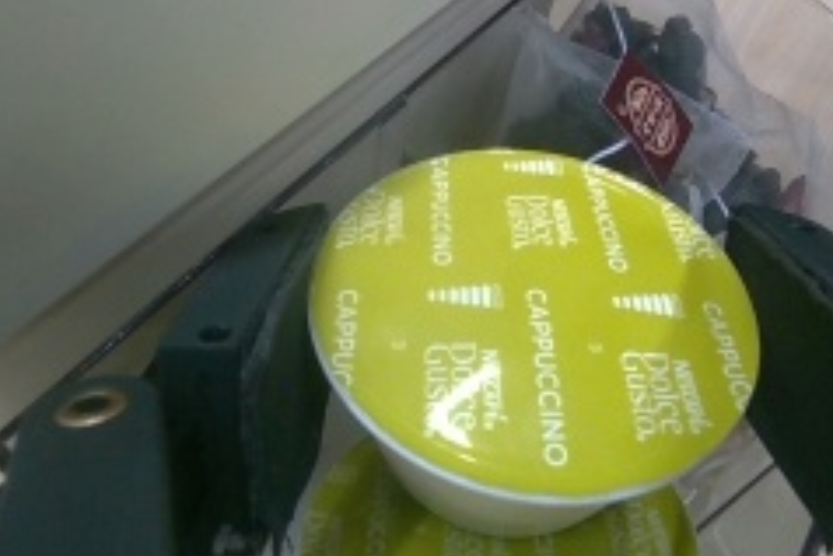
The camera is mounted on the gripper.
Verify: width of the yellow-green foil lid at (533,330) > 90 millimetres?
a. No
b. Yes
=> a. No
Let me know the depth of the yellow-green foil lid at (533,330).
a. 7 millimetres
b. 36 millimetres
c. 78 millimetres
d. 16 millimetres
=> c. 78 millimetres
